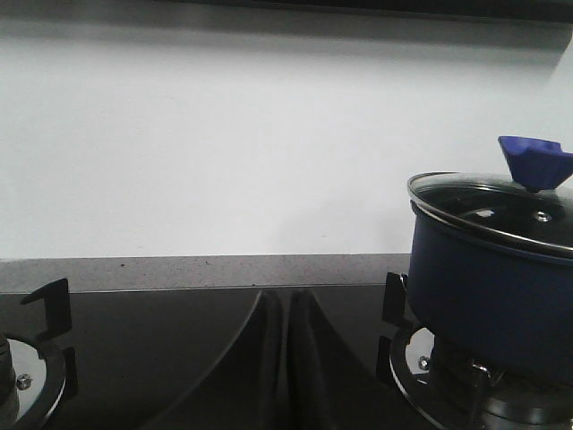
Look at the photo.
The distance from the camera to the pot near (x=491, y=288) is 0.272 m.
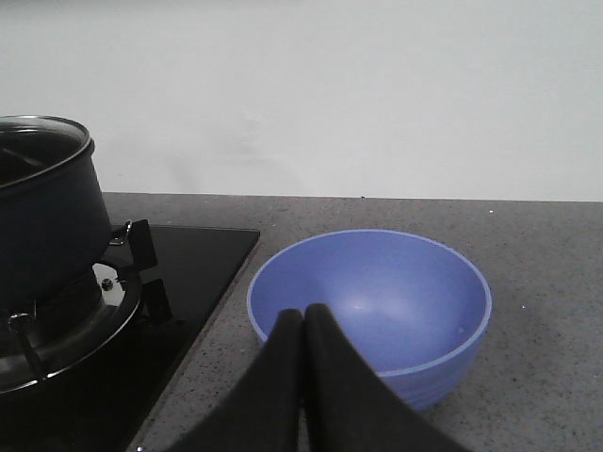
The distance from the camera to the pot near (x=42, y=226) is 0.312 m.
